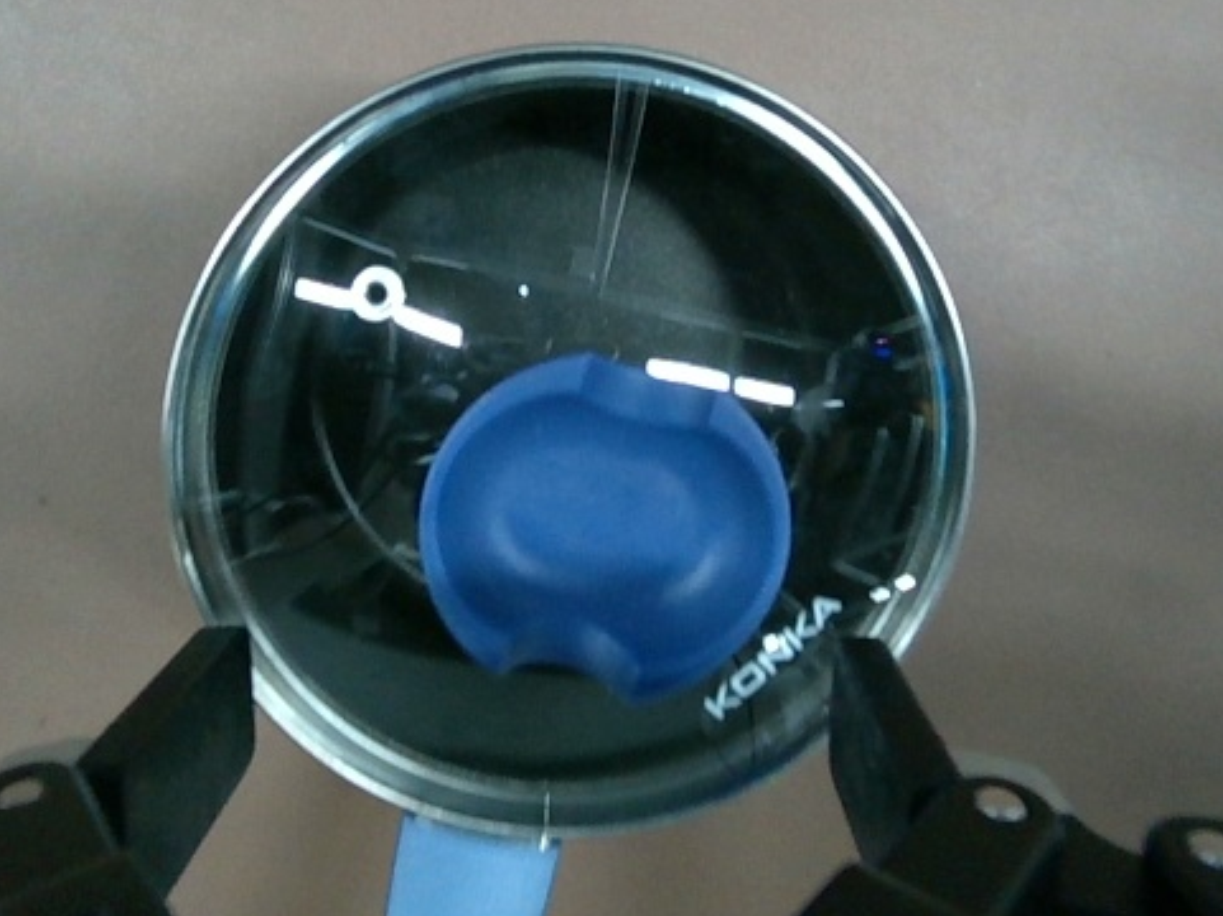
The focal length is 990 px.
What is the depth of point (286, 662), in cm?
21.5
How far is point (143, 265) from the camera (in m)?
0.28
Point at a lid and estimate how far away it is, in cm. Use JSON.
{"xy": [736, 339], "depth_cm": 24.6}
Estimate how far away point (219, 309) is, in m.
0.20
